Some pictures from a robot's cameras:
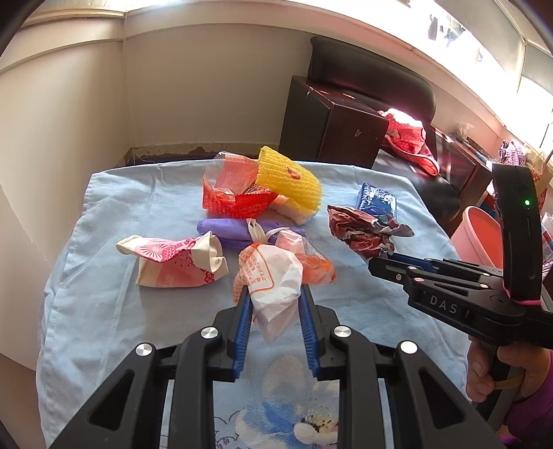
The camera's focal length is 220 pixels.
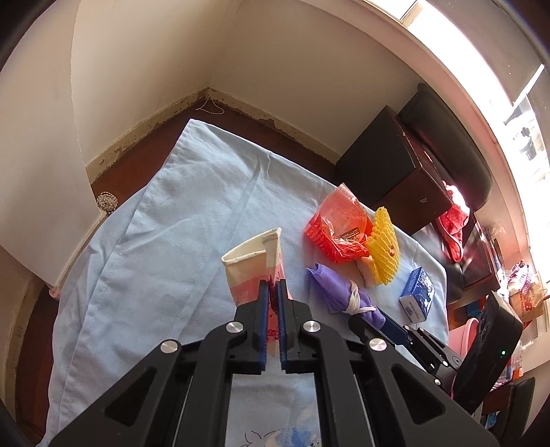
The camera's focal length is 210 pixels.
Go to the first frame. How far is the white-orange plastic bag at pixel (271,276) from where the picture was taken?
It's roughly 12 centimetres from the lens.
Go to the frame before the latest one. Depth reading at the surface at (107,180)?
That's 22 centimetres.
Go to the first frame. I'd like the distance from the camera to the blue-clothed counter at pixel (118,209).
Approximately 21 centimetres.
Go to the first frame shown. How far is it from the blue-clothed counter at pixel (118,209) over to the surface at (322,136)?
Approximately 52 centimetres.
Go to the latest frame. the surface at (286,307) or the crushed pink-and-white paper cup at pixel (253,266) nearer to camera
The surface at (286,307) is in front.
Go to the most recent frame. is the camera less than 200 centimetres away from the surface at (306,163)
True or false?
True
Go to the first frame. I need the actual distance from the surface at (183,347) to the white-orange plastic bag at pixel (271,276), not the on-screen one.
Roughly 7 centimetres in a straight line.
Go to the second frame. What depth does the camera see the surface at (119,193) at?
Roughly 63 centimetres.
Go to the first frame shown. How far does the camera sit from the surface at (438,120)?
Close to 122 centimetres.
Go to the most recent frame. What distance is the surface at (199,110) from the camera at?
104 centimetres, roughly.
